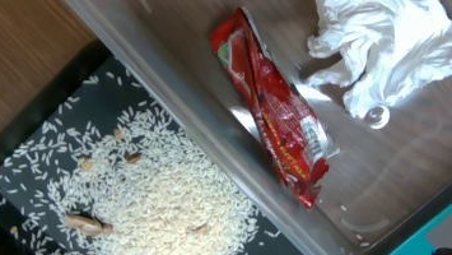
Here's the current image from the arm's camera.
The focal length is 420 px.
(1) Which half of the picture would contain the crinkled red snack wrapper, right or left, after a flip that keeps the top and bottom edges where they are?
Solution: left
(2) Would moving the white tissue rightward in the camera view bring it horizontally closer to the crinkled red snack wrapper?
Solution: no
